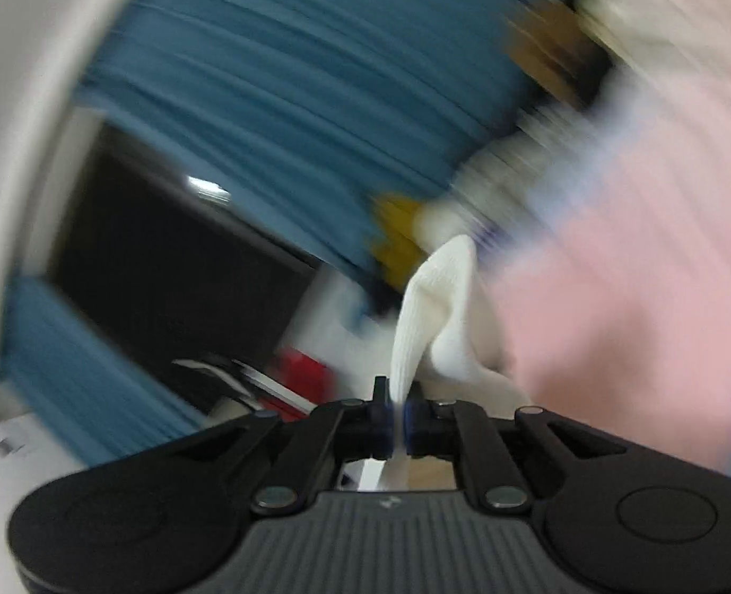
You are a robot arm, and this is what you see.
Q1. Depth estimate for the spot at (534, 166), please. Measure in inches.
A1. ~38.5 inches

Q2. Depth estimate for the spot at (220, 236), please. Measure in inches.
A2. ~71.6 inches

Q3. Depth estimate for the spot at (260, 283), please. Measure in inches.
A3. ~72.2 inches

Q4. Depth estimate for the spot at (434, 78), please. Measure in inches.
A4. ~58.3 inches

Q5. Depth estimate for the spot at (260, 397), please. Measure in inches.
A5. ~54.0 inches

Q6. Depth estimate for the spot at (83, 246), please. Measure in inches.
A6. ~70.8 inches

